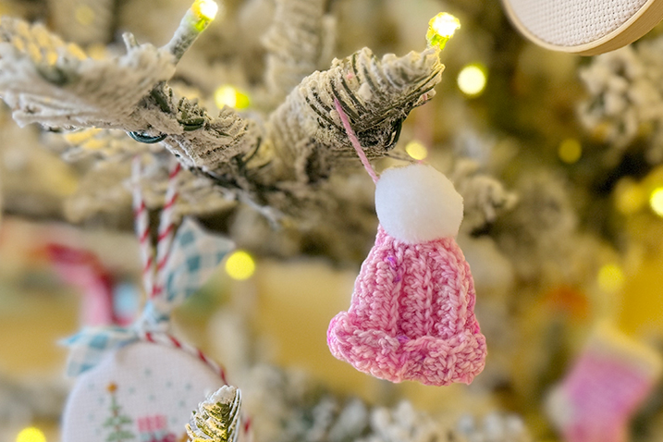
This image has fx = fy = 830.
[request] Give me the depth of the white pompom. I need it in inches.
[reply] 9.6
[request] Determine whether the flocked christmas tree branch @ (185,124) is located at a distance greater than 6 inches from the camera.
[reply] yes
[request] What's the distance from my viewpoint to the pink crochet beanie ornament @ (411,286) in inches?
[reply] 9.8
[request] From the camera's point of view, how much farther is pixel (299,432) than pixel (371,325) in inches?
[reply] 4.7
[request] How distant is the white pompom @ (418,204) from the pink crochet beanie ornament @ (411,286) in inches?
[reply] 1.0
